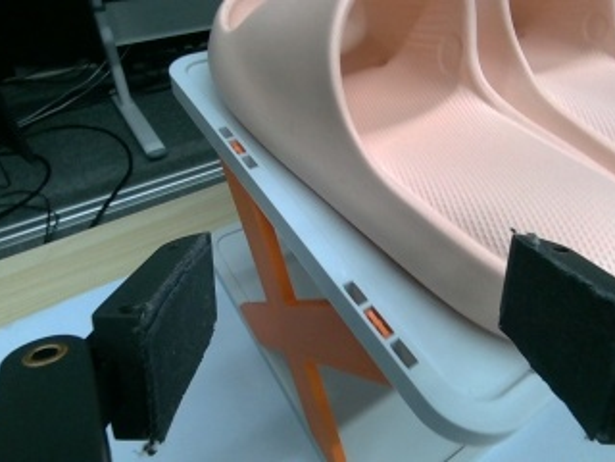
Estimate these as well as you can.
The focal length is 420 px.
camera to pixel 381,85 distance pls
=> 0.211 m from the camera.
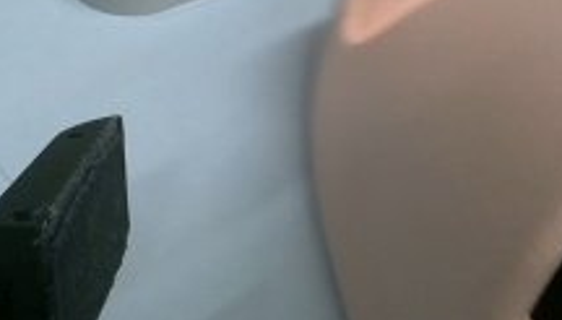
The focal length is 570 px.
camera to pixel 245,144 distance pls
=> 0.163 m from the camera.
